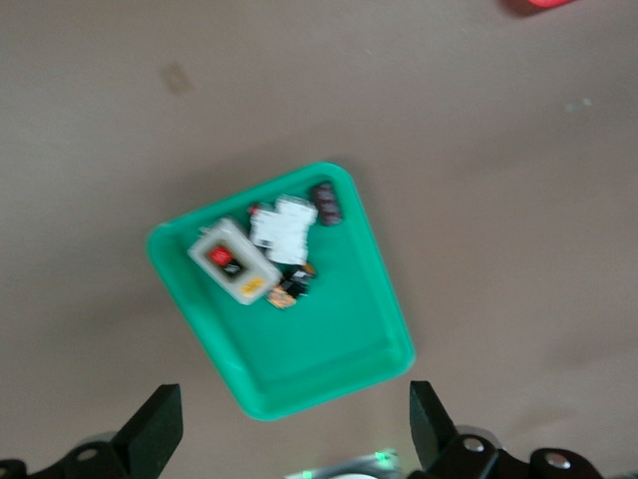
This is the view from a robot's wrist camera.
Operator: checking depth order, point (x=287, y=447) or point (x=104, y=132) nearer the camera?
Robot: point (x=104, y=132)
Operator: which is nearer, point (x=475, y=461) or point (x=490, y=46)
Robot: point (x=475, y=461)
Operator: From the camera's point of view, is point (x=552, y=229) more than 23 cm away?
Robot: yes
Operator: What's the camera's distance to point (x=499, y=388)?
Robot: 62.4 cm
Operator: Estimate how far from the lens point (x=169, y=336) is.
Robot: 54.2 cm
